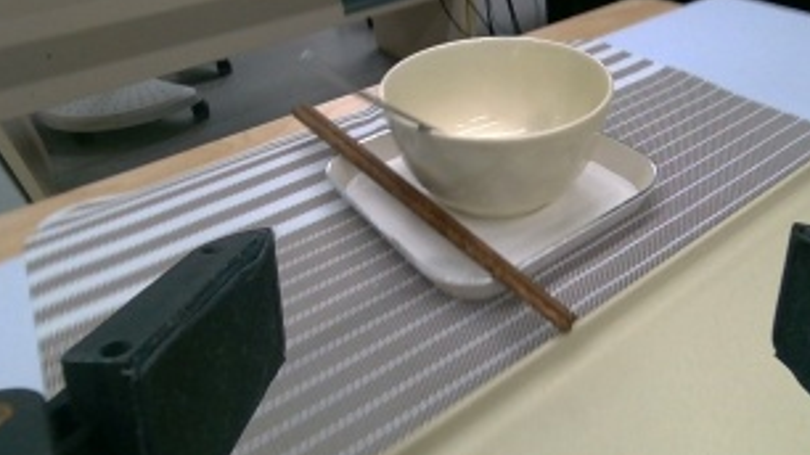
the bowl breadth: 10.0 centimeters
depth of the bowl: 34.8 centimeters
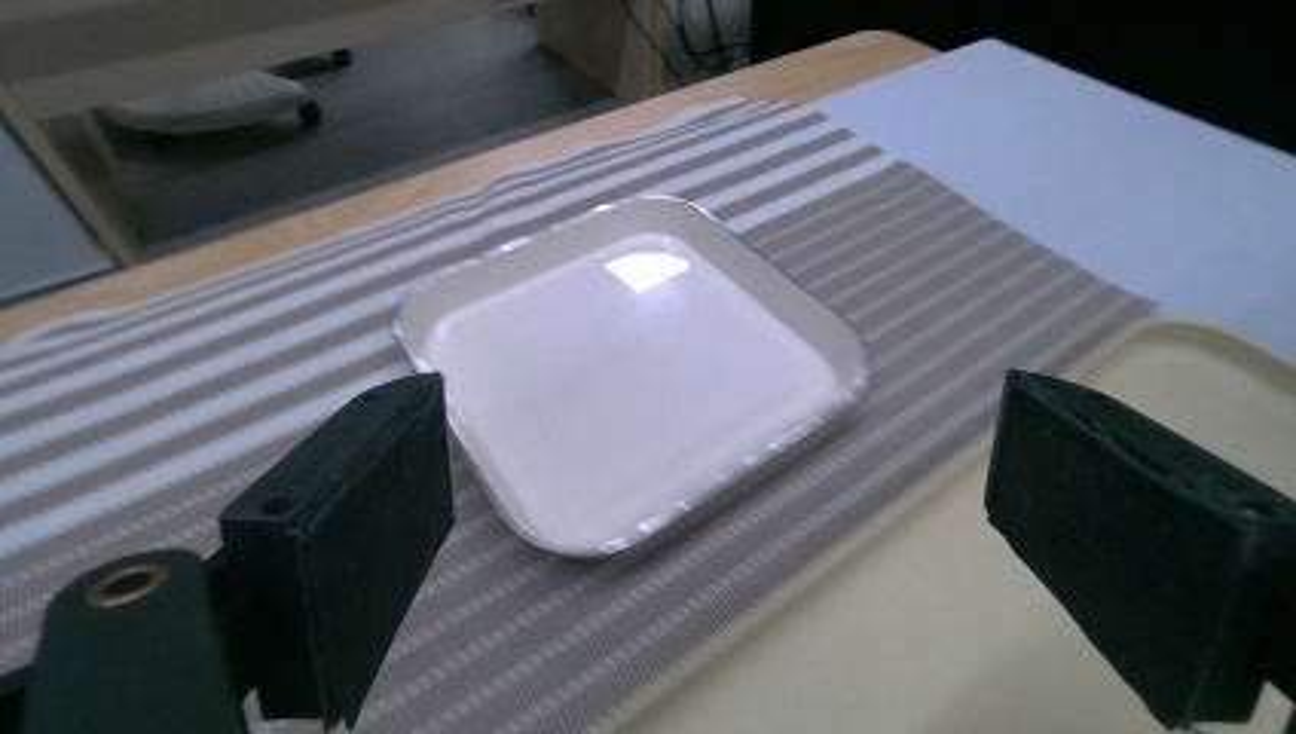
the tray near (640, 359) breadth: 15.0 centimeters
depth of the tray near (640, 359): 27.4 centimeters
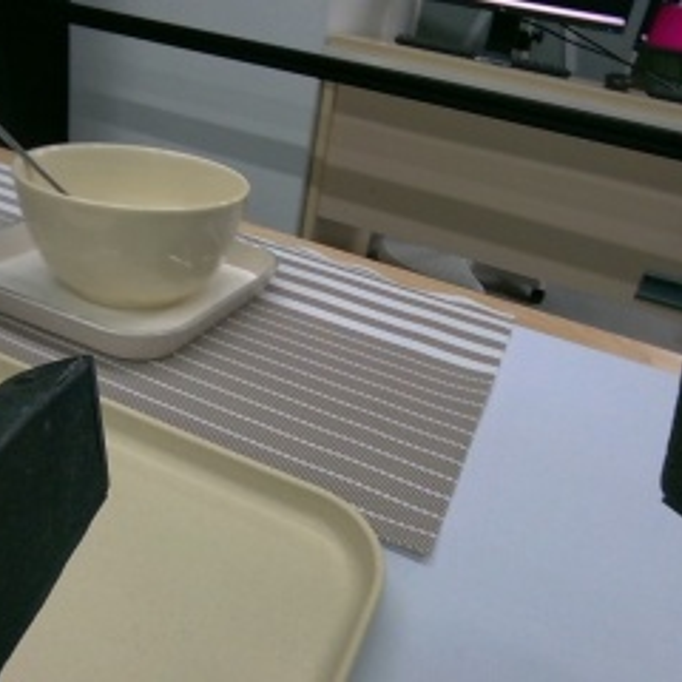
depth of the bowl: 28.9 centimeters
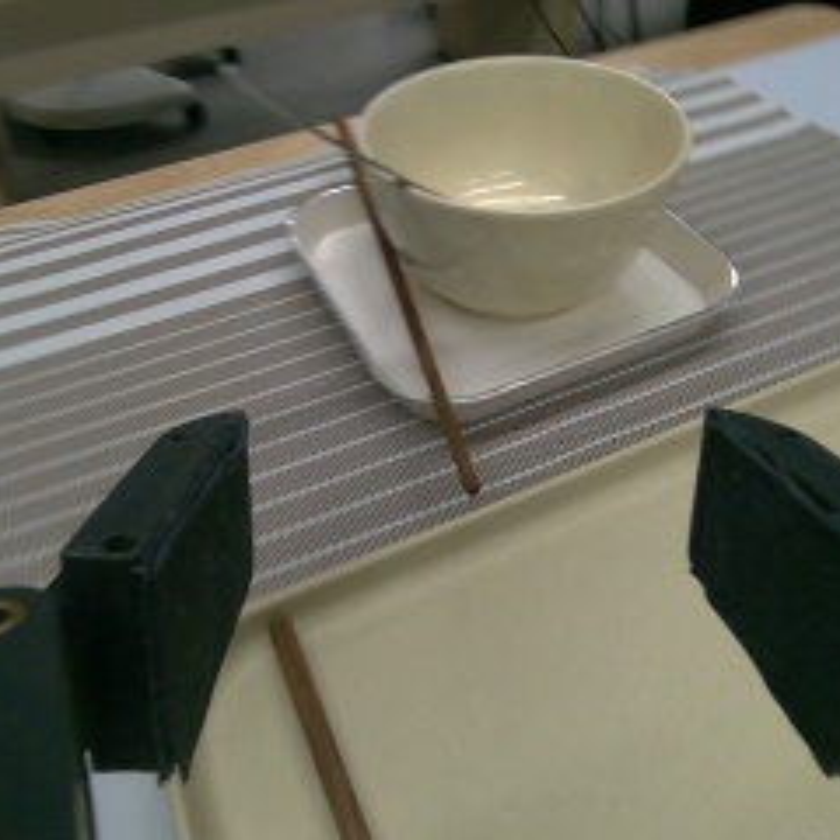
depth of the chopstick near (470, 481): 22.1 centimeters
